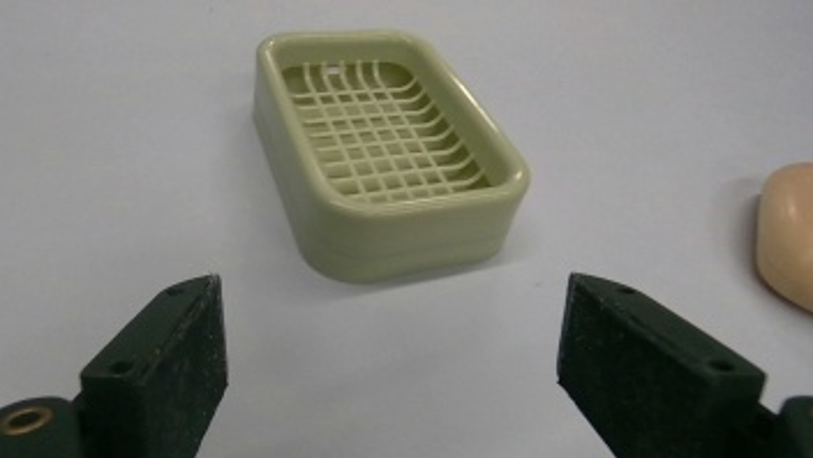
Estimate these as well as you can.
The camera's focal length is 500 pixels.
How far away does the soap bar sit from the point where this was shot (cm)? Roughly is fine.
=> 20 cm
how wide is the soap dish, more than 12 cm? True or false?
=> False
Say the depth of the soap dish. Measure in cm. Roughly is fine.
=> 21 cm
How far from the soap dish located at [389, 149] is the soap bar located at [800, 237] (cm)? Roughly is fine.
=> 17 cm
